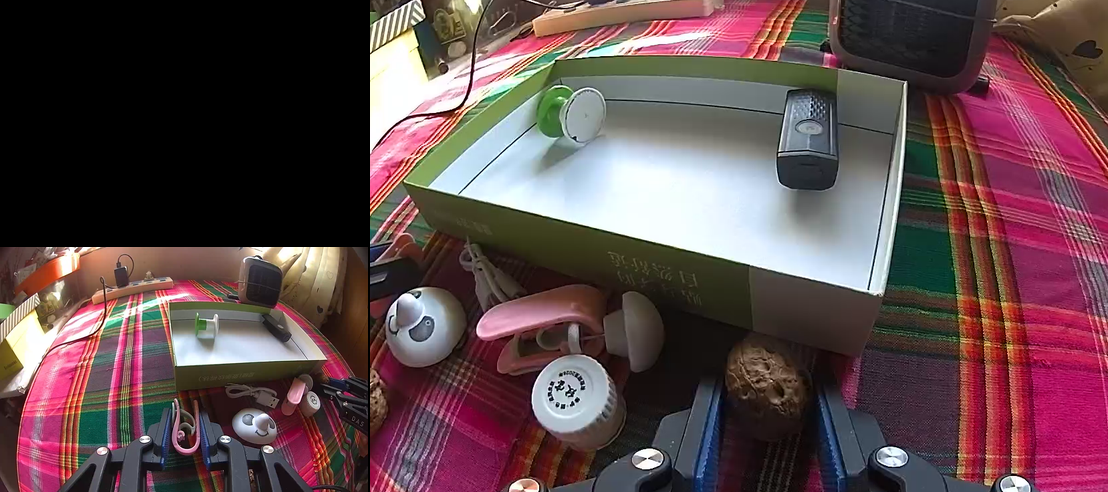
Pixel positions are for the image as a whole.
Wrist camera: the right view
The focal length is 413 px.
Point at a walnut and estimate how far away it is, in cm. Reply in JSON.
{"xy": [767, 393], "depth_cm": 10.5}
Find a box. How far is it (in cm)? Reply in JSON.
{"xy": [660, 268], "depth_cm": 12.9}
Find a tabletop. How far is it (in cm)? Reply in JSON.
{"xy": [1066, 296], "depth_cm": 14.8}
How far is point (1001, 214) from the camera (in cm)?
17.9
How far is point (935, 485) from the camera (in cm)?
6.8
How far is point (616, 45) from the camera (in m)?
0.338
